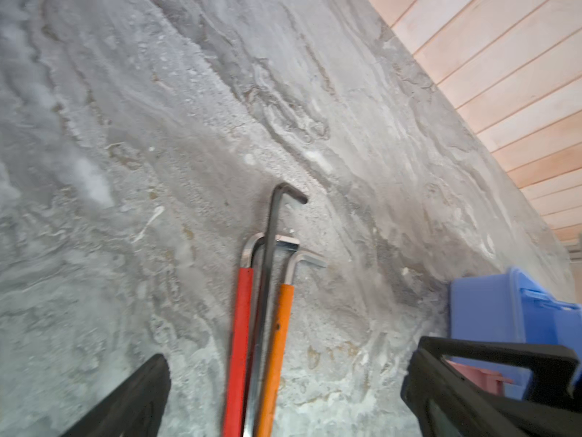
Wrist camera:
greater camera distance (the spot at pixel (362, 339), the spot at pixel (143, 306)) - the spot at pixel (362, 339)
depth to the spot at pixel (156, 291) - 16.0 centimeters
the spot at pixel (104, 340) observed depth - 14.0 centimeters
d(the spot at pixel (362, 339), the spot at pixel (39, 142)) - 28.4 centimeters
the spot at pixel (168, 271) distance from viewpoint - 16.6 centimeters
